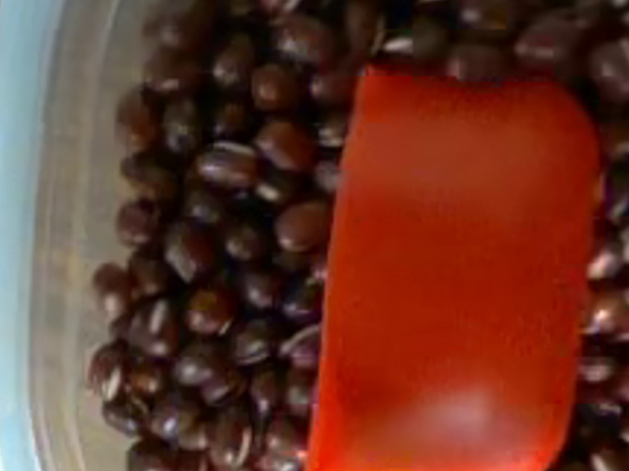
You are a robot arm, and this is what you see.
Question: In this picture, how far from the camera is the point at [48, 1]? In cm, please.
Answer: 10.8cm or so.

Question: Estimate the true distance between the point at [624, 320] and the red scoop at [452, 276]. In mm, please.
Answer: Around 29mm, point to point.

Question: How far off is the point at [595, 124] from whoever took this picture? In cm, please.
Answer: The point at [595, 124] sits about 11.1cm away.

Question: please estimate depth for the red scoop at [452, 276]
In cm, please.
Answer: That's 9.9cm.

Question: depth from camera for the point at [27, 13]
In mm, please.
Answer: Maybe 109mm.

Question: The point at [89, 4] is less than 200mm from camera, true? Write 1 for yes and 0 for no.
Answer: 1

